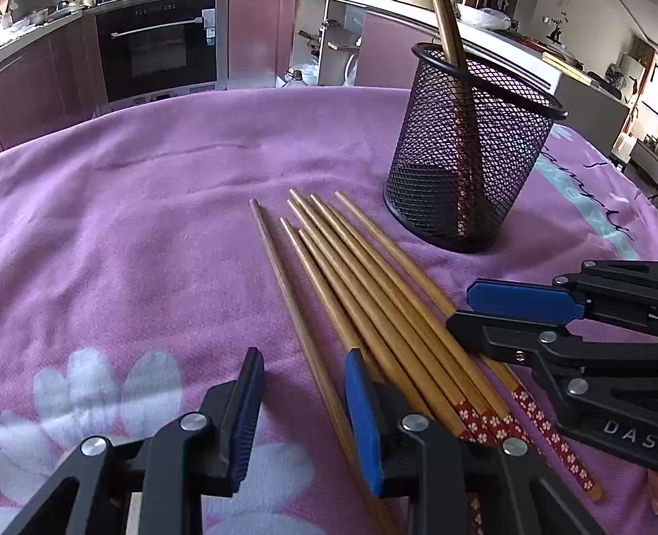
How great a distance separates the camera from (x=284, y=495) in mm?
92

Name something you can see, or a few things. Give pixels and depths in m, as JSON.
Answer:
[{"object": "pink cloth", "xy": [81, 249], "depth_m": 0.141}]

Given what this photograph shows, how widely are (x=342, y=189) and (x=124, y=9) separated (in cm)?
213.5

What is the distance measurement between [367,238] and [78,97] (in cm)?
200.7

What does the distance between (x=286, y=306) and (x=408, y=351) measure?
0.05m

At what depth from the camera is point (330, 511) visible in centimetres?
9.0

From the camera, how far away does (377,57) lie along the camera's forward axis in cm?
104.7

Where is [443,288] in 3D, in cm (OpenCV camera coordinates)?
(5.7, 1.0, 16.2)

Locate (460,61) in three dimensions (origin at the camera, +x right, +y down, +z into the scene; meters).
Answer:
(0.077, -0.117, 0.157)

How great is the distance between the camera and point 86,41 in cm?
124.3

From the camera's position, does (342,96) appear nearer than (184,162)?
No

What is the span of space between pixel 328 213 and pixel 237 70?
7.319 ft

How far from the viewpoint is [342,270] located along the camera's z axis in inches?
6.14

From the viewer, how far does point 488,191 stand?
0.16 meters

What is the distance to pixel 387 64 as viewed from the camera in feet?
3.34

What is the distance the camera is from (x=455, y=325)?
13.6 cm

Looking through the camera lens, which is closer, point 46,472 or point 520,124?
point 46,472

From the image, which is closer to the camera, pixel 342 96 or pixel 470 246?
pixel 470 246
